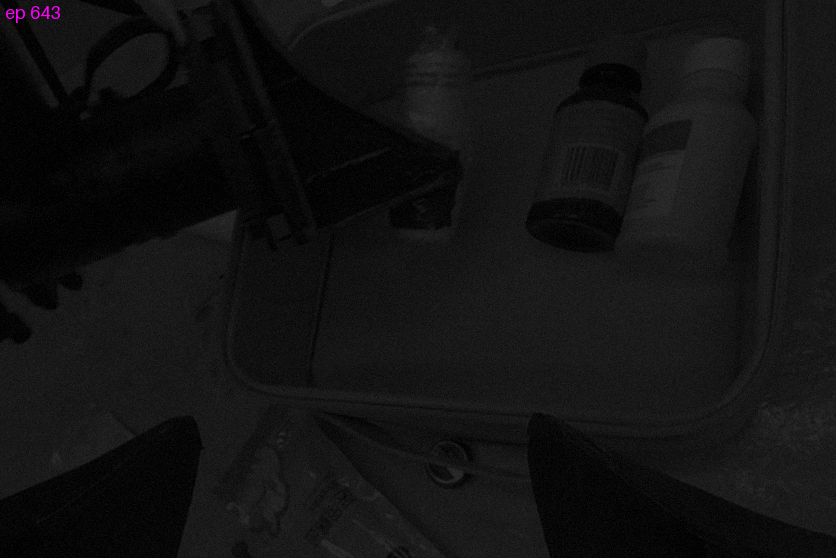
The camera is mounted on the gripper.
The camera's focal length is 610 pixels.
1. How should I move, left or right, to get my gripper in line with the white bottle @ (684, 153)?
Right
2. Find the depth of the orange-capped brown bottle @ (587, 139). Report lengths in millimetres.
277mm
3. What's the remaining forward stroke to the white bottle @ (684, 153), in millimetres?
145mm
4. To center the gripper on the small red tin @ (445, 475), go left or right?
Right
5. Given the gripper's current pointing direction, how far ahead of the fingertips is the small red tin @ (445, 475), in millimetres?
76mm
